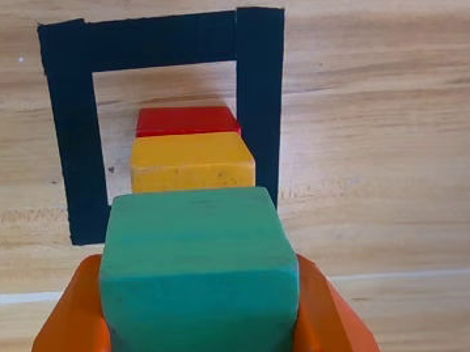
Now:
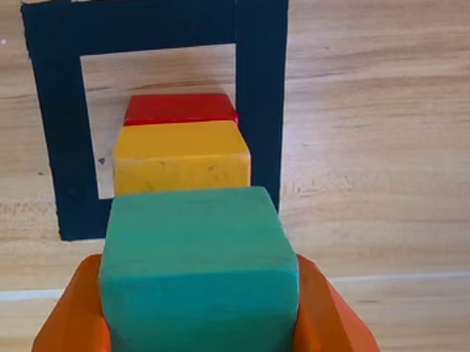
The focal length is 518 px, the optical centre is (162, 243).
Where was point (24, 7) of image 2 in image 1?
[40, 28]
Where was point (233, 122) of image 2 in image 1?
[237, 133]
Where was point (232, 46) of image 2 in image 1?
[233, 63]
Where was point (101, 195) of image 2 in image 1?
[110, 201]
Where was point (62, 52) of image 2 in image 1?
[75, 69]
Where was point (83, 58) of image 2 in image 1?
[95, 74]
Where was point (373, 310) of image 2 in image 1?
[366, 308]
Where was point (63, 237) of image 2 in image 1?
[74, 241]
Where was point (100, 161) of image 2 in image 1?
[109, 170]
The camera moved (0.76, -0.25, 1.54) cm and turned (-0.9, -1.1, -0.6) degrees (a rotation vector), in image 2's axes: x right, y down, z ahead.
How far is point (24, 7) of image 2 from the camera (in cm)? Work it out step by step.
In image 1: (40, 28)
Lens distortion: small
With the camera's turn undone = (40, 28) rotated by (0.9, 1.1, 0.6) degrees = (52, 18)
Disparity in x = 52 − 24 = 28 px
Pixels from centre = 52 − 162 = -110 px
Depth = (focal length × move right − pixels from centre × move ahead) ÷ disparity = (518 × 0.76 − (-110) × 1.54) ÷ 28 = (393.68 − (-169.4)) ÷ 28 = 563.08 ÷ 28 = 20.1 cm
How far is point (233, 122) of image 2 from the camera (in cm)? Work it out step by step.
In image 1: (237, 133)
Lens distortion: small
With the camera's turn undone = (237, 133) rotated by (0.9, 1.1, 0.6) degrees = (249, 125)
Disparity in x = 249 − 233 = 16 px
Pixels from centre = 249 − 162 = 87 px
Depth = (focal length × move right − pixels from centre × move ahead) ÷ disparity = (518 × 0.76 − 87 × 1.54) ÷ 16 = (393.68 − 133.98) ÷ 16 = 259.7 ÷ 16 = 16.2 cm
